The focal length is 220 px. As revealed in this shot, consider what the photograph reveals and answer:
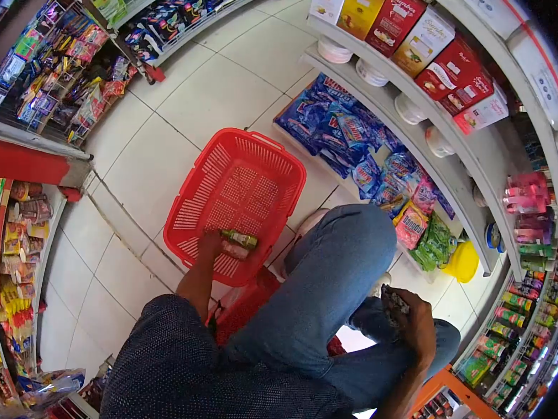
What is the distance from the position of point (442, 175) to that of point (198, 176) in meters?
0.671

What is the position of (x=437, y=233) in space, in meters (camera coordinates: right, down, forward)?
(0.584, 0.081, 0.648)

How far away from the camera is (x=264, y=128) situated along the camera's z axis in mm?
794

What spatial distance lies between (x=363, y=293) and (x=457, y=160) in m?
0.449

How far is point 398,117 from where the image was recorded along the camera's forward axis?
0.437 meters

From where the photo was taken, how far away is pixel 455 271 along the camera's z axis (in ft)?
2.253

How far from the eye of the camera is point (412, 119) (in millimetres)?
408

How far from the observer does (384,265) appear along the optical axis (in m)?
0.302

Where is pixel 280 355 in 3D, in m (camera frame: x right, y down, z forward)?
(0.007, 0.242, 0.308)

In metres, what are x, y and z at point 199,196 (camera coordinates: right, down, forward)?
(-0.257, -0.043, 0.682)

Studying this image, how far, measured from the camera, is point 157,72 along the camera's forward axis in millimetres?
711

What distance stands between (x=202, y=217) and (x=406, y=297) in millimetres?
693

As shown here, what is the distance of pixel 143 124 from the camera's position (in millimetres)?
778

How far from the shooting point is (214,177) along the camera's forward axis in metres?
0.707

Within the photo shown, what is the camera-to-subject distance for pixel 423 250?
65.5cm
